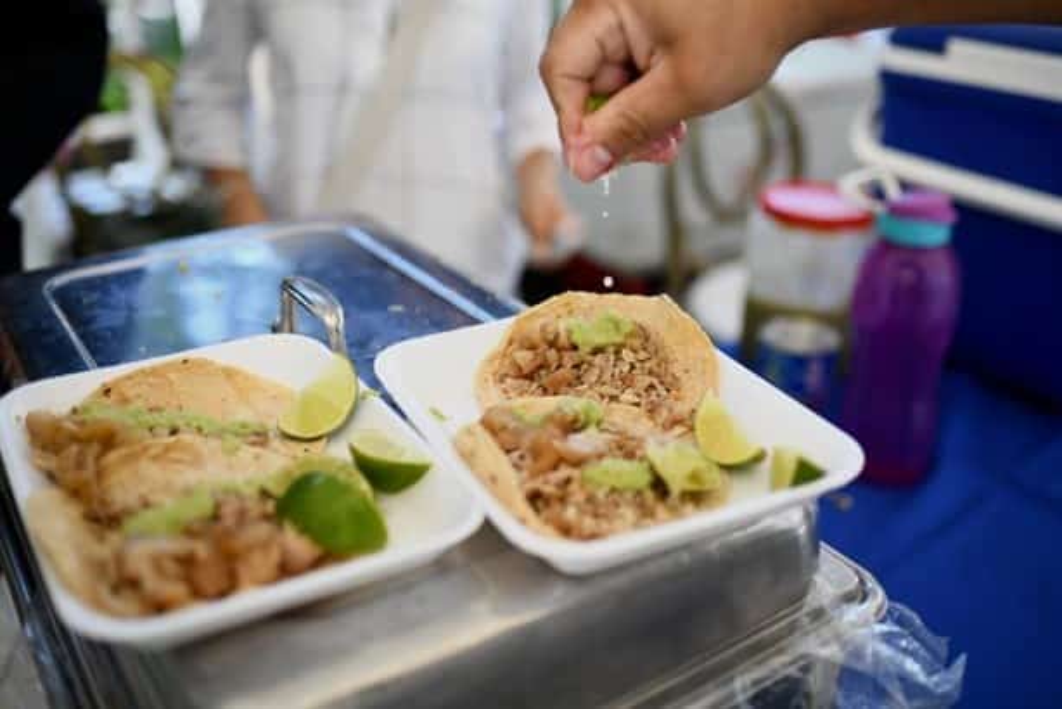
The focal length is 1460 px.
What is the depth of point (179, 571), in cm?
57.1
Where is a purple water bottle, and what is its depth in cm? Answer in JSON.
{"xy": [902, 338], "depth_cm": 98.7}
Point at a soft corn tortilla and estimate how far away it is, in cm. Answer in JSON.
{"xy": [189, 448], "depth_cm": 62.4}
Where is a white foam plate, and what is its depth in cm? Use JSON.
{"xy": [742, 393], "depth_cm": 68.3}
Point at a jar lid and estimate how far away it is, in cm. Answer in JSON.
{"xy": [813, 206], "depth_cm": 106.1}
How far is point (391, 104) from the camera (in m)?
1.09
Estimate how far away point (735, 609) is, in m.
0.64
